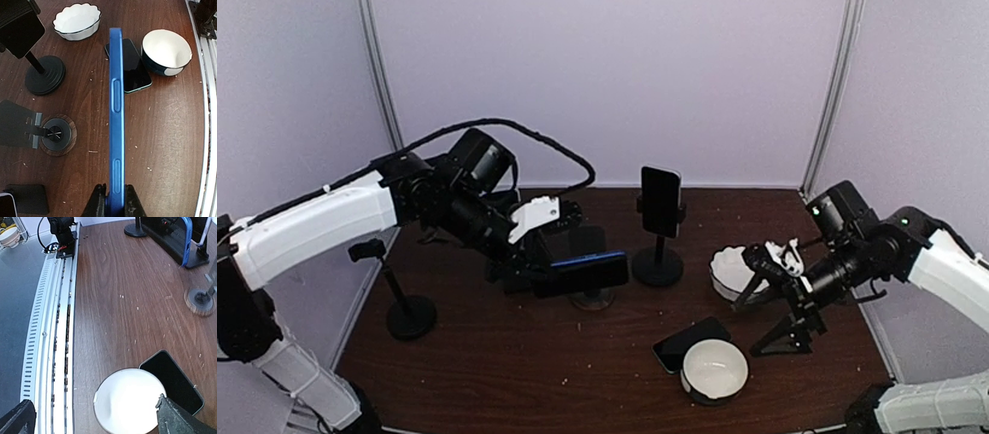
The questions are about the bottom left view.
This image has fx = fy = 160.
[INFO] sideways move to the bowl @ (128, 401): Right by 0.05 meters.
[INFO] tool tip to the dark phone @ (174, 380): 0.23 meters.
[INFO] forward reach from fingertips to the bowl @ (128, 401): 0.09 meters.
